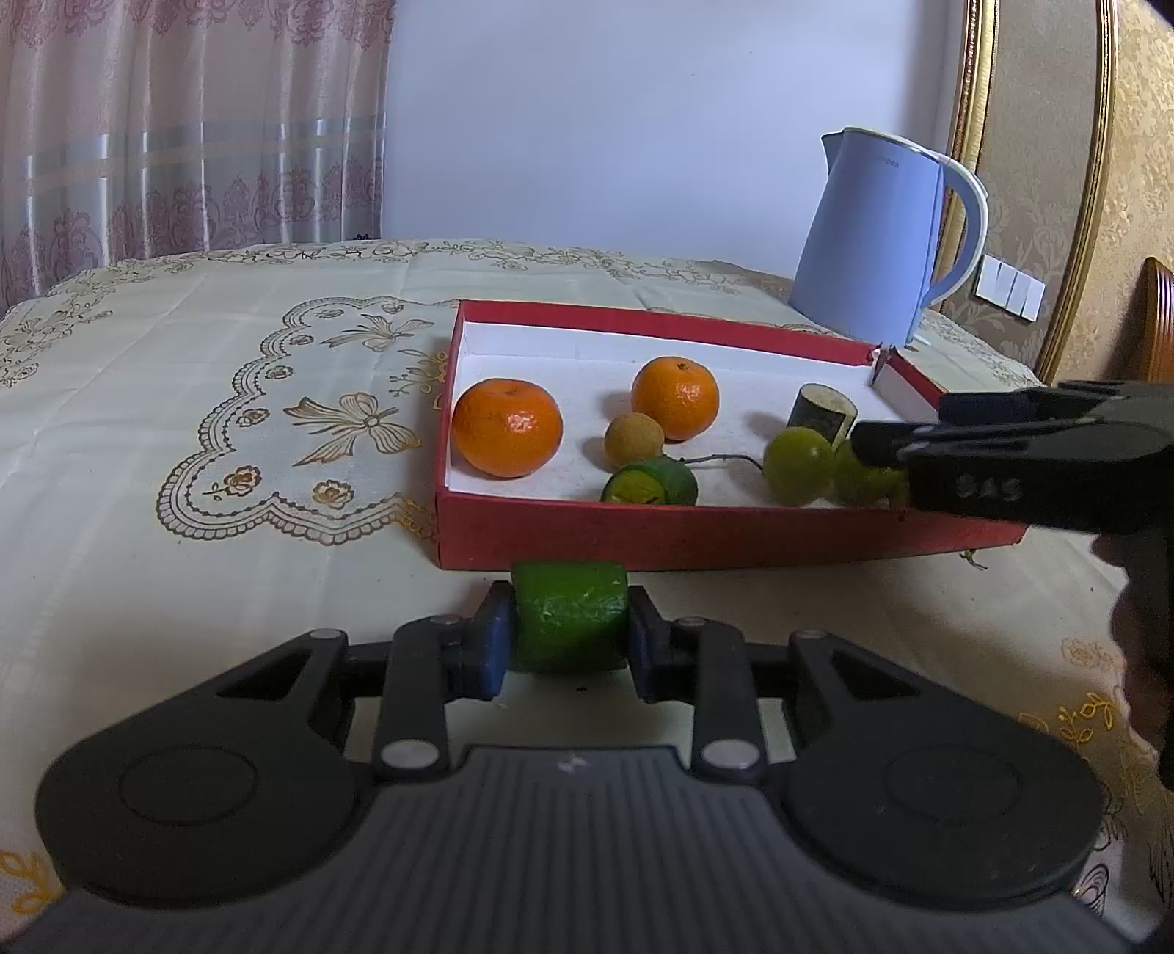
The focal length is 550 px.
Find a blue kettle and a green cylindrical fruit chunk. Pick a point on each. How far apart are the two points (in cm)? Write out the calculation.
Blue kettle: at (866, 282), depth ≈ 49.0 cm
Green cylindrical fruit chunk: at (572, 607), depth ≈ 13.5 cm
Offset across the image ≈ 38.1 cm
Depth offset = 49.0 - 13.5 = 35.5 cm
Total distance = sqrt(offset across the image^2 + depth offset^2) = sqrt(38.1^2 + 35.5^2) = 52.1 cm
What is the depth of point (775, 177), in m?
0.97
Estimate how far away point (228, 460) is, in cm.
21.2
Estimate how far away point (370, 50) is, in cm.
94.0
